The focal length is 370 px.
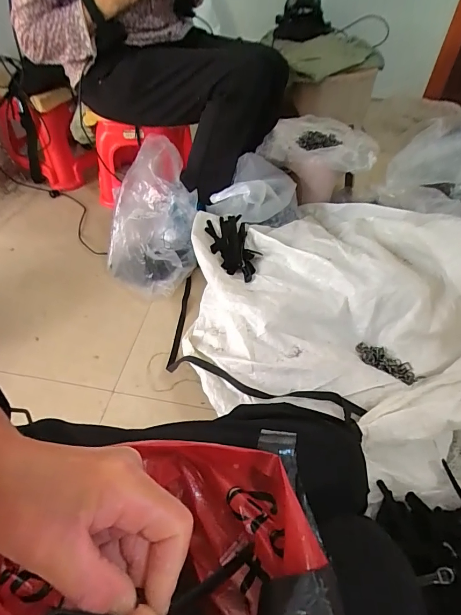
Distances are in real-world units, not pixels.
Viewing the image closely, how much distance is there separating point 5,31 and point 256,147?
792 mm

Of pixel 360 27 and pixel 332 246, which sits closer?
pixel 332 246

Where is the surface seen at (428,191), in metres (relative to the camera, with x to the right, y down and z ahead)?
(0.550, -0.322, 1.021)

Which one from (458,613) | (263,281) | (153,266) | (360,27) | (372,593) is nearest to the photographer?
(372,593)

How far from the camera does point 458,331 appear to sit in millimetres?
670

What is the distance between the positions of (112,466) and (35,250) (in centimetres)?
107.9

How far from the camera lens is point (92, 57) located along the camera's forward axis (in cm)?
87.8

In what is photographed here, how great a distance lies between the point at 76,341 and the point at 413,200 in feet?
3.165

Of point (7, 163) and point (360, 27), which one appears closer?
point (7, 163)

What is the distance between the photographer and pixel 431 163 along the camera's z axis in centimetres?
106.3

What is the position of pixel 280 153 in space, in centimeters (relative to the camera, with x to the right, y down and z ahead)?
(14.6, -44.6, 106.5)

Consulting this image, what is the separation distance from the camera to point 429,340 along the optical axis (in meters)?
0.678

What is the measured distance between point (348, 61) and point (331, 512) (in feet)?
5.244

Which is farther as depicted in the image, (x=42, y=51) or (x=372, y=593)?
(x=42, y=51)

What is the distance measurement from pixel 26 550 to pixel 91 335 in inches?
29.58

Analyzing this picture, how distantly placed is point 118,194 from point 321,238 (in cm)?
55.2

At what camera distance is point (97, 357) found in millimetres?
839

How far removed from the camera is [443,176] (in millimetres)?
1059

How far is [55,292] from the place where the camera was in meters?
0.980

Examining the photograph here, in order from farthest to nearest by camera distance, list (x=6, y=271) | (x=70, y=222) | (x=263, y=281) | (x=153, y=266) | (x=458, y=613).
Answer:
(x=70, y=222) → (x=6, y=271) → (x=153, y=266) → (x=263, y=281) → (x=458, y=613)

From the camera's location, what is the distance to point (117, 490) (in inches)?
6.54

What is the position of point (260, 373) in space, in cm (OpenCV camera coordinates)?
(5.1, 11.2, 62.2)

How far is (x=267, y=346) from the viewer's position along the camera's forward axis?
25.98 inches
